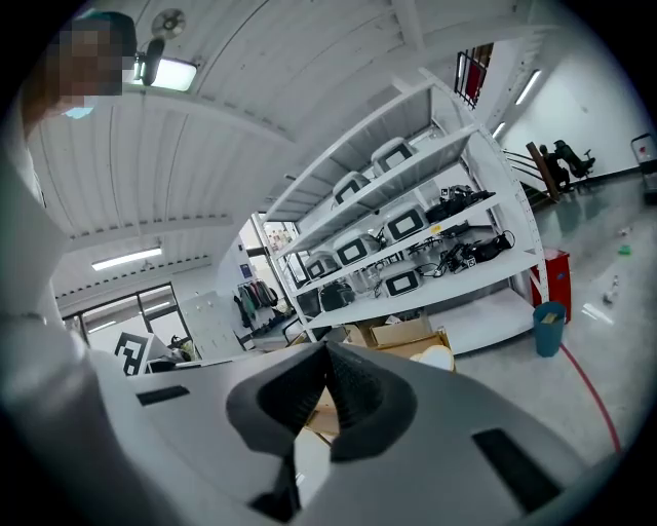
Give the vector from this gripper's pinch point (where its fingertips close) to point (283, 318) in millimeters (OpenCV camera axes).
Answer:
(-1342, 1551, 4536)

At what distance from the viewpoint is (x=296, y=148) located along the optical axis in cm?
171.0

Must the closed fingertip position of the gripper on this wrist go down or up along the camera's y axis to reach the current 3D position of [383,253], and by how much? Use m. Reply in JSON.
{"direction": "up", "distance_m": 0.147}

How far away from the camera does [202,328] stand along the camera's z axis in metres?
2.817

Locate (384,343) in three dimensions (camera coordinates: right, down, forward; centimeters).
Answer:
(45.8, 60.5, 112.7)

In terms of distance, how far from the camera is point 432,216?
0.988 metres

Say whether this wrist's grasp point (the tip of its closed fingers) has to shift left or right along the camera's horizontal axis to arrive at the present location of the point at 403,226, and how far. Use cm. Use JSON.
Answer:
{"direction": "right", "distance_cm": 55.5}

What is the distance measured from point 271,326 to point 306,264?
10.958 ft

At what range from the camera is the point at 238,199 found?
7.899ft

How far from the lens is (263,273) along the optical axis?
527.7cm

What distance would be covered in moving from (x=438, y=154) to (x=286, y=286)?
1.672 meters

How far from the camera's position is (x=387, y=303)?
115.7 centimetres

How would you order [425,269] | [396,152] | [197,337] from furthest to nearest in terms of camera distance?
[197,337] > [425,269] > [396,152]

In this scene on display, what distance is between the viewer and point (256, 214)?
1569 millimetres

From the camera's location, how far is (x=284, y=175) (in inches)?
83.72

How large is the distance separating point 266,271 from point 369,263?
5.041m

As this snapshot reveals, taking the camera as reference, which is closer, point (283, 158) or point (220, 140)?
point (220, 140)

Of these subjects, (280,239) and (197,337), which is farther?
(197,337)

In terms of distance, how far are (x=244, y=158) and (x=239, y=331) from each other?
12.880 feet

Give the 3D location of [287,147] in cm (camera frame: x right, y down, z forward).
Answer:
(-49.3, -152.3, 164.7)

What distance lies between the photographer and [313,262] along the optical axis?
157.3 cm

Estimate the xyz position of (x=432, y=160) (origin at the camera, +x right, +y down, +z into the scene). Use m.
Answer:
(0.741, -0.751, 0.838)

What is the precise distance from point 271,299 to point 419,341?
14.553ft

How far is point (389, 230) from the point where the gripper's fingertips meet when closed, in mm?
1126

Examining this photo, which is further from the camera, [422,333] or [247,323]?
[247,323]

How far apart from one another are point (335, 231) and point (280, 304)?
4.360 metres

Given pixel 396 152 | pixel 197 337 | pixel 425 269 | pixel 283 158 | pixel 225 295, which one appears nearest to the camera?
pixel 396 152
